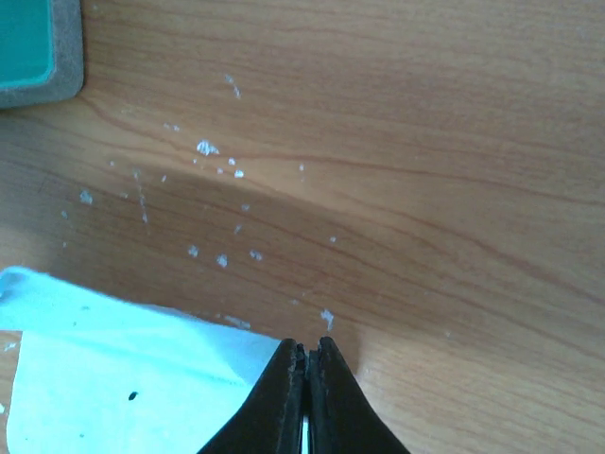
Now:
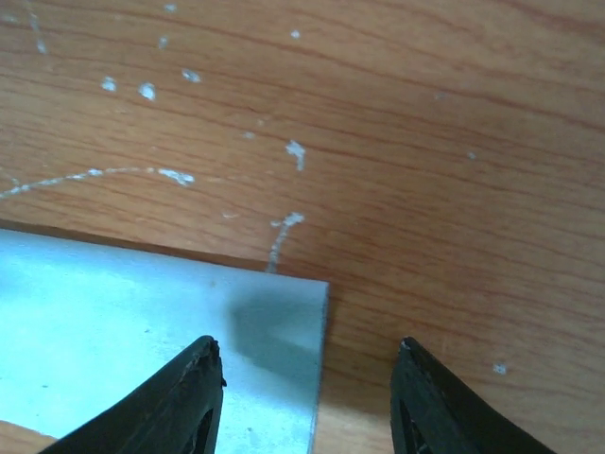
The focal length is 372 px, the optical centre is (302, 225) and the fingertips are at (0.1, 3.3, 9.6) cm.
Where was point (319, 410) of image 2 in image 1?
out of view
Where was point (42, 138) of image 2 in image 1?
[135, 281]
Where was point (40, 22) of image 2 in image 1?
[146, 201]
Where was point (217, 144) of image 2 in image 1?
[270, 304]
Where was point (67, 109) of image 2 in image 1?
[158, 263]
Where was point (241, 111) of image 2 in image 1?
[290, 284]
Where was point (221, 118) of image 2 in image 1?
[275, 287]
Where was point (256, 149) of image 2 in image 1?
[299, 312]
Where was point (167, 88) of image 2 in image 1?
[237, 260]
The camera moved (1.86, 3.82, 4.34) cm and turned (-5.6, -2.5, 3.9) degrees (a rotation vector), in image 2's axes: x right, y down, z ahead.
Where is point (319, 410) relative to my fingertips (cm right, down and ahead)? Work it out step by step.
Match in image 1: out of view, so can't triangulate
Estimated depth ~ 10.3 cm
Right of the camera = (x - centre x) * depth / focal length = (319 - 302) * 10.3 / 372 = 0.5 cm
Down from the camera = (y - centre y) * depth / focal length = (410 - 225) * 10.3 / 372 = 5.1 cm
From the fingertips = (right, down, depth) - fingertips = (0.5, 5.1, 10.3) - (0.1, 3.3, 9.6) = (0.4, 1.8, 0.7) cm
Is that point where the fingertips would close? no
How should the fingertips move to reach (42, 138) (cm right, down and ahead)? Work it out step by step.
Match in image 1: (135, 281)
Lens distortion: small
Corrected for the turn = (135, 281) rotated by (5.6, 2.5, -3.9) degrees = (159, 254)
Disparity in x = 159 - 42 = 117 px
Pixels from centre = 159 - 302 = -143 px
Depth = (focal length * move right - pixels from centre * move ahead) / disparity = (372 * 1.86 - (-143) * 4.34) / 117 = (691.92 - (-620.62)) / 117 = 1312.54 / 117 = 11.2 cm
Right of the camera ~ -8.0 cm
Down from the camera ~ -2.7 cm
From the fingertips = (right, down, depth) - fingertips = (-8.0, -2.7, 11.2) - (0.1, 3.3, 9.6) = (-8.1, -6.0, 1.6) cm
Is that point where the fingertips would close? no
